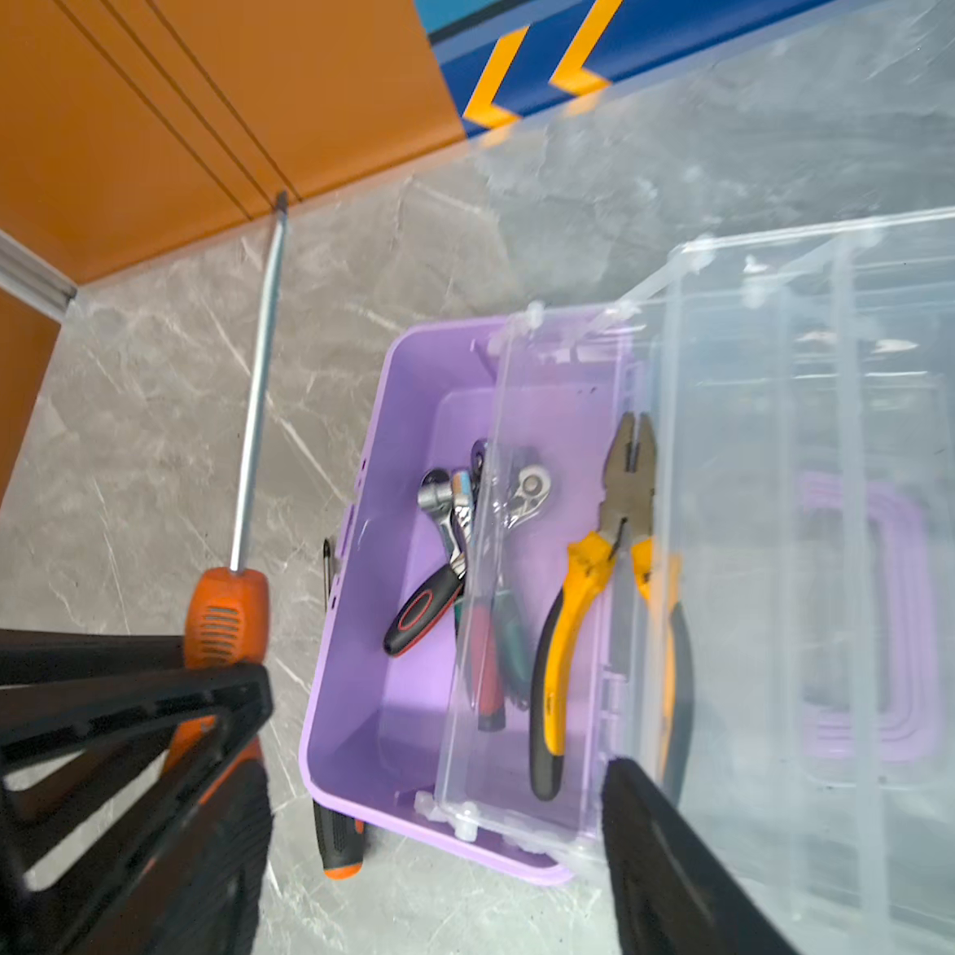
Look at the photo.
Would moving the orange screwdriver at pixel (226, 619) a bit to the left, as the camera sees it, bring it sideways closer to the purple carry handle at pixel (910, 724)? no
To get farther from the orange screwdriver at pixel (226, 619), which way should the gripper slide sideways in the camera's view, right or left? right
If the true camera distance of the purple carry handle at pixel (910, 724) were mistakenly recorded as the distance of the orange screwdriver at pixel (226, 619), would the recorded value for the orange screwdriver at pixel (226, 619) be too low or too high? too high
